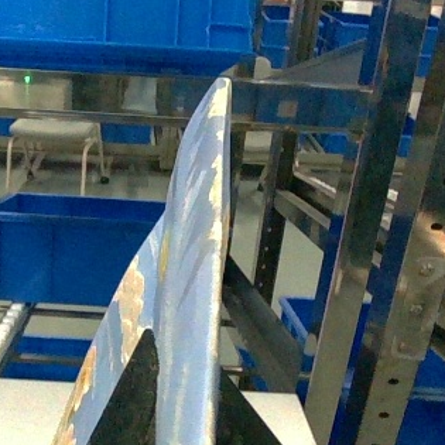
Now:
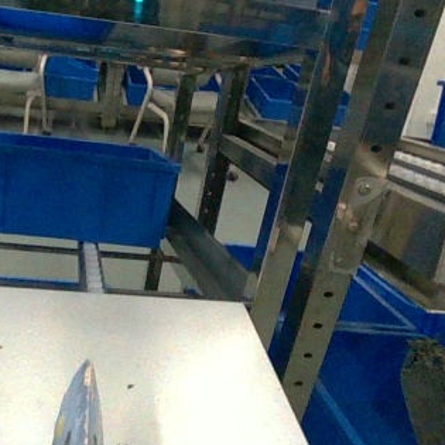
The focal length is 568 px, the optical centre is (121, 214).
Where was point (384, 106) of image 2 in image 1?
[443, 182]
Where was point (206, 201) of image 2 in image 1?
[263, 256]
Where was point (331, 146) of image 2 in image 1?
[387, 217]
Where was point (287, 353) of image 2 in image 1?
[351, 444]
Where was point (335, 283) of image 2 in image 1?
[400, 369]
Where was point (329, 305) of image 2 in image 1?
[396, 392]
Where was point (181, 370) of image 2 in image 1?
out of view
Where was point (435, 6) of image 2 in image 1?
out of view
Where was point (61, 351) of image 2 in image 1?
out of view
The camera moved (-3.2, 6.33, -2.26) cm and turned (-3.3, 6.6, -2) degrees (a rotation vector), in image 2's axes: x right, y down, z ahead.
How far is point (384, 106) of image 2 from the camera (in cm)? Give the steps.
In image 1: (443, 182)
Lens distortion: small
With the camera's turn undone = (443, 182) rotated by (3.3, -6.6, 2) degrees = (364, 161)
Shift in y = 161 - 106 = 55 px
Pixels from centre = 161 - 214 = -53 px
Depth = (focal length * move down - pixels from centre * move ahead) / shift = (568 * 6.33 - (-53) * (-2.26)) / 55 = (3595.44 - 119.78) / 55 = 3475.66 / 55 = 63.2 cm
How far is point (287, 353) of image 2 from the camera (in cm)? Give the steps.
In image 1: (351, 444)
Lens distortion: small
With the camera's turn undone = (351, 444) rotated by (3.3, -6.6, 2) degrees = (267, 405)
Shift in y = 405 - 353 = 52 px
Pixels from centre = 405 - 214 = 191 px
Depth = (focal length * move down - pixels from centre * move ahead) / shift = (568 * 6.33 - 191 * (-2.26)) / 52 = (3595.44 - (-431.66)) / 52 = 4027.1 / 52 = 77.4 cm
